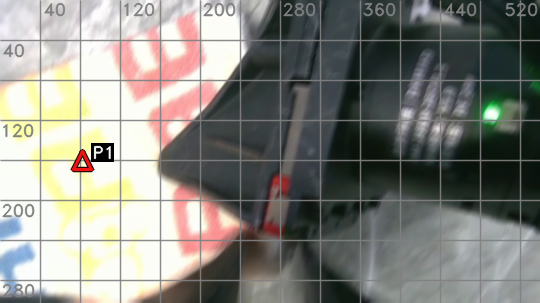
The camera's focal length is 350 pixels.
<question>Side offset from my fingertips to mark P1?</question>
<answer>Around 100 mm to the left.</answer>
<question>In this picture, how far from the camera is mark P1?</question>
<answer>About 180 mm.</answer>
